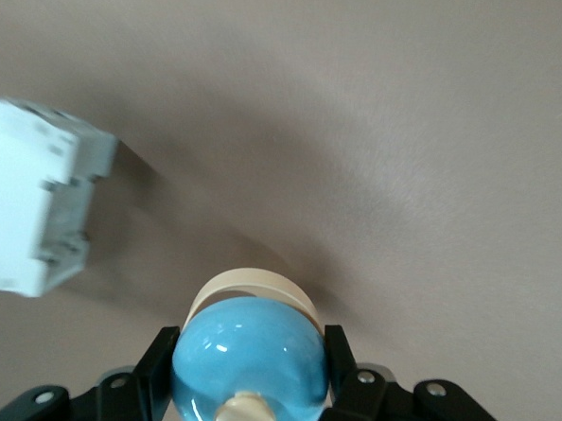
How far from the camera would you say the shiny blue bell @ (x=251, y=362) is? Approximately 11.6 centimeters
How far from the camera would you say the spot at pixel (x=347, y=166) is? Approximately 17.5 centimeters
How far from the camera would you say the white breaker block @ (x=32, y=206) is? Approximately 14.7 centimeters
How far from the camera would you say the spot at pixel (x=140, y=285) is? Approximately 18.8 centimeters
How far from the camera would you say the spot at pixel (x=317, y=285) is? Approximately 18.6 centimeters
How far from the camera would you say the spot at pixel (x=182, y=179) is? Approximately 17.8 centimeters
